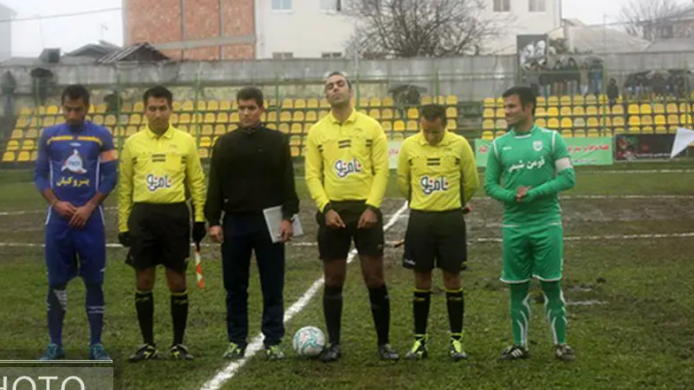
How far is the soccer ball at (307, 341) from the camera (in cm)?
1018.8
